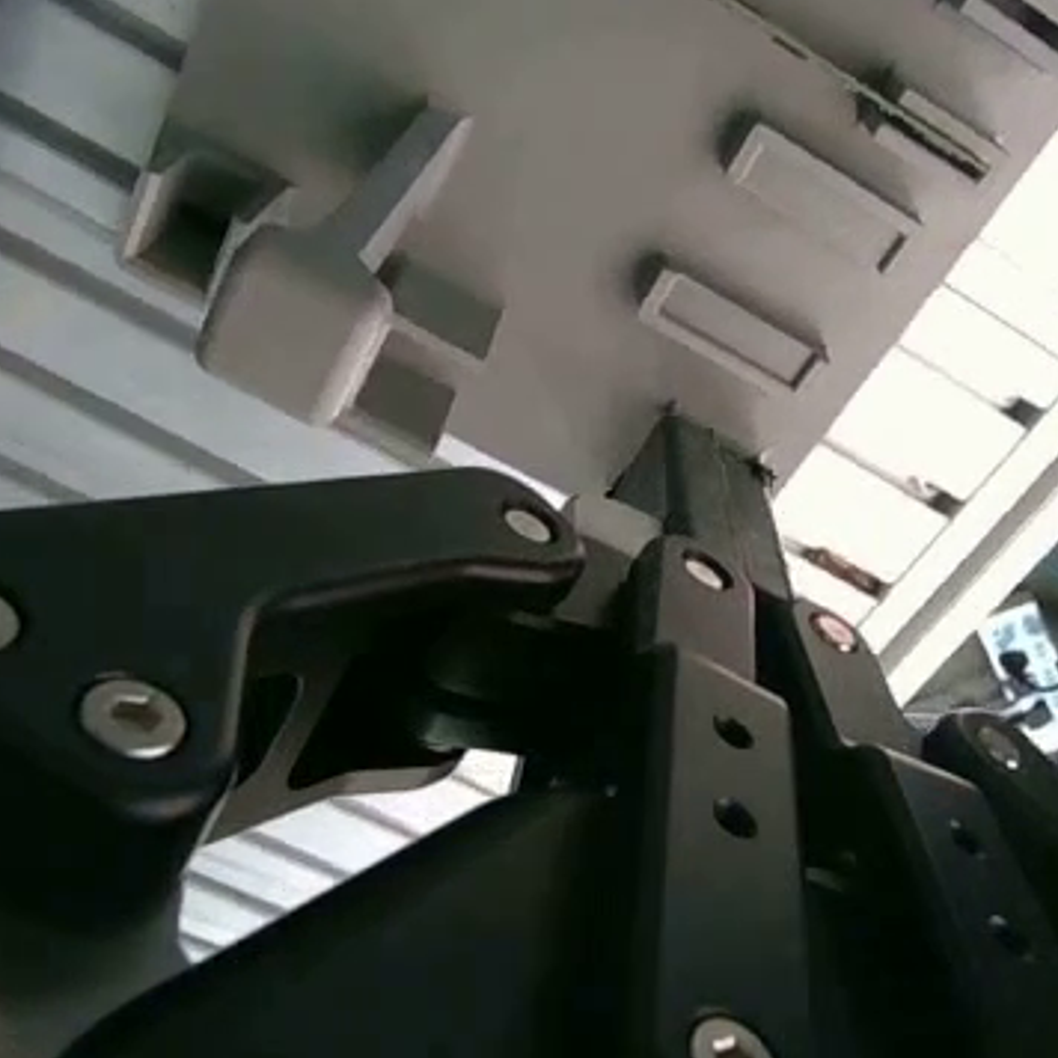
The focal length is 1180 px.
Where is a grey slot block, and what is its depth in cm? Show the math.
Position in the image: (774, 170)
Opposite edges: (740, 149), (899, 248)
Span in the image = √((899 - 740)² + (248 - 149)²) = 187 px
True span ≈ 5.4 cm
Distance from the camera = focal length × true span / span in the image = 1180 × 5.4 / 187 = 34.1 cm
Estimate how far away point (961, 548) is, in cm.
40.5
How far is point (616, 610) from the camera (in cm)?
11.9
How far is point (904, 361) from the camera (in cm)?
37.0
